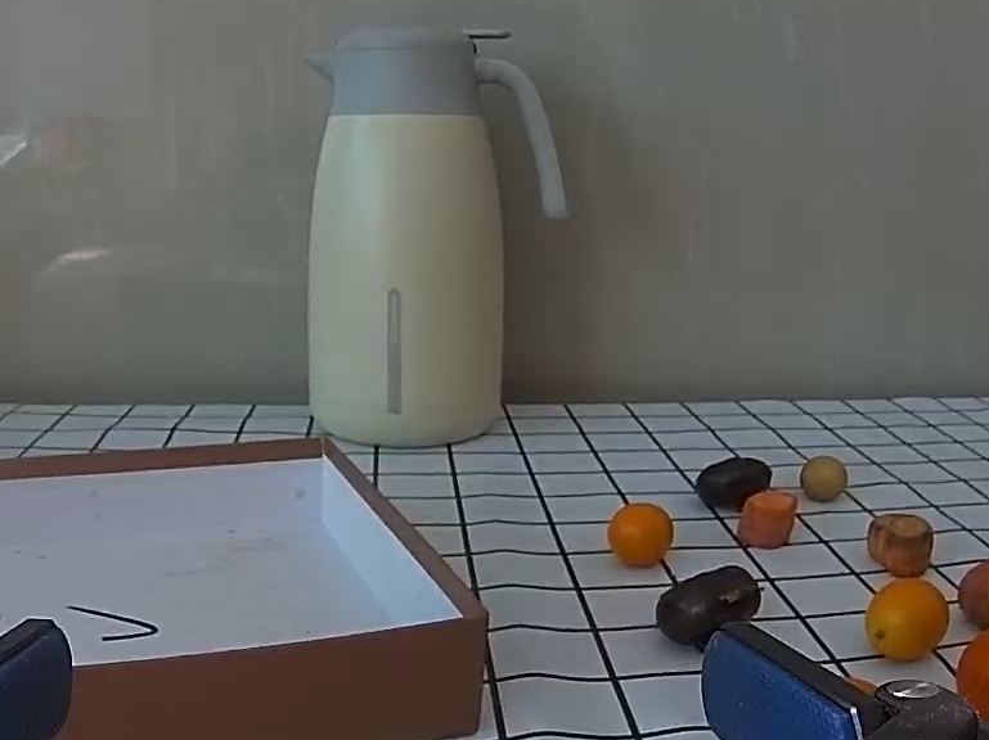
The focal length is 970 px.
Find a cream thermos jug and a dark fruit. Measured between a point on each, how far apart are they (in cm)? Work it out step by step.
Cream thermos jug: pixel (408, 238), depth ~ 59.8 cm
Dark fruit: pixel (715, 598), depth ~ 35.7 cm
Difference across the image ~ 21.2 cm
Depth difference = 59.8 - 35.7 = 24.1 cm
Distance = sqrt(difference across the image**2 + depth difference**2) = sqrt(21.2**2 + 24.1**2) = 32.1 cm
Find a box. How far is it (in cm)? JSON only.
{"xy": [244, 603], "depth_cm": 40.8}
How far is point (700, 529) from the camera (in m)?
0.49
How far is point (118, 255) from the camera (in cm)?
74.4
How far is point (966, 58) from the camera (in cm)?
69.3
